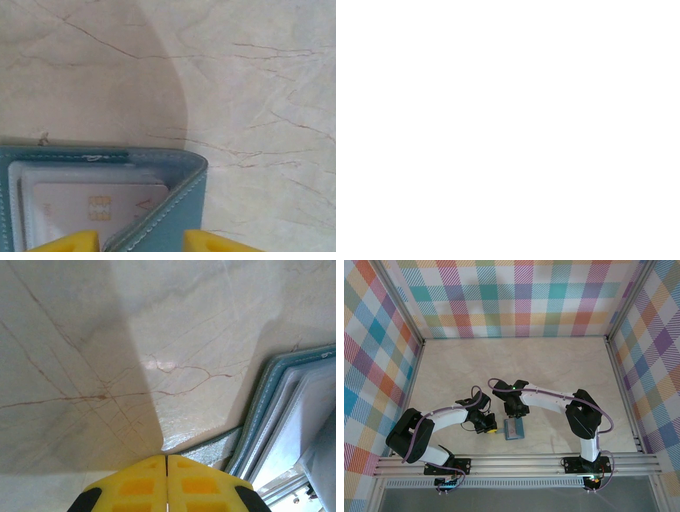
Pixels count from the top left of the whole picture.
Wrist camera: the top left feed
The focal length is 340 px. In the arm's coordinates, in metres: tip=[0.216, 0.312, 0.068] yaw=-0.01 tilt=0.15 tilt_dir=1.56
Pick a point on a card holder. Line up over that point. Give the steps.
Card holder: pixel (4, 188)
Where the gripper would land: (140, 241)
Gap right in the image ≈ -0.058 m
Gap up in the image ≈ -0.010 m, after correcting for the viewing angle (in raw pixels, the point is above the landing spot)
Image right, in the arm's axes = (cos(yaw), sin(yaw)) = (cos(-0.01), sin(-0.01)) = (1.000, -0.010)
Image up, in the arm's axes = (-sin(yaw), cos(yaw)) = (0.010, 1.000)
Move = gap right × image right + gap up × image up = -0.058 × (1.000, -0.010) + (-0.010) × (0.010, 1.000) = (-0.058, -0.009) m
New position = tip + move = (0.216, 0.312) + (-0.058, -0.009) = (0.158, 0.303) m
Length of the move = √((-0.058)² + (-0.009)²) = 0.059 m
Lined up already (within 0.02 m)? 0.059 ≥ 0.02, so no
